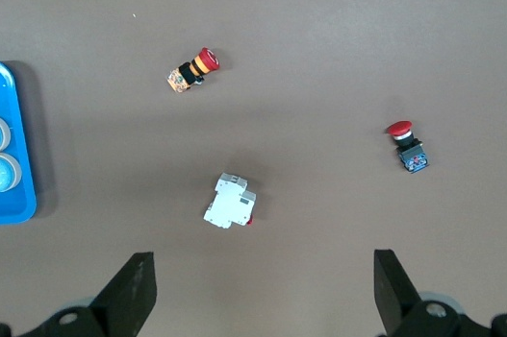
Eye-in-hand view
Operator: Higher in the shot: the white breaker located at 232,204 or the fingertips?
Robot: The white breaker located at 232,204.
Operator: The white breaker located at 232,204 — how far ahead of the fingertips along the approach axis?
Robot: 412 mm.
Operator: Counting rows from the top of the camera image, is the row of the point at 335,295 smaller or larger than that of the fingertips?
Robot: Larger.
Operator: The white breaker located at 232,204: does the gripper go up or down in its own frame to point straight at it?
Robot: Down.
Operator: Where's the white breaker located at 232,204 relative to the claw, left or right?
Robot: Left.
